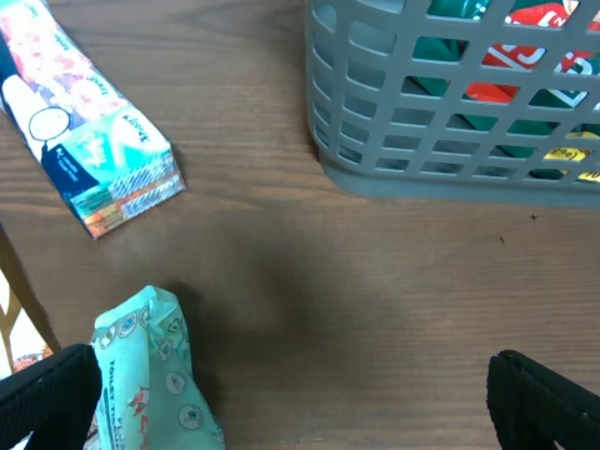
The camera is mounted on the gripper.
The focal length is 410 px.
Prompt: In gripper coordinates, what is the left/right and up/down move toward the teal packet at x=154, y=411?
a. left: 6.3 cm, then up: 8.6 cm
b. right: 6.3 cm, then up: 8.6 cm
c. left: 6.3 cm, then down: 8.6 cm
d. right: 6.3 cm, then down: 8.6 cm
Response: c

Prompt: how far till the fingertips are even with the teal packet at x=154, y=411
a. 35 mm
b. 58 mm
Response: b

